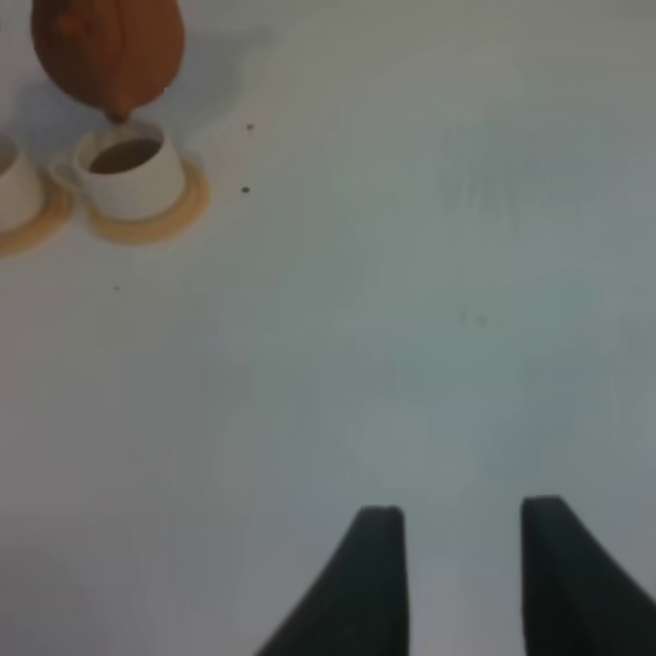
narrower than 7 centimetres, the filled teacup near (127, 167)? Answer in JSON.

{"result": true}

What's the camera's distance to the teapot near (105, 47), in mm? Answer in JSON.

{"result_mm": 412}

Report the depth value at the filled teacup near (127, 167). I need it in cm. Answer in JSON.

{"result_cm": 46.7}

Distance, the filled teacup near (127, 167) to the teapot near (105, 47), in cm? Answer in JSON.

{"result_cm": 7.4}

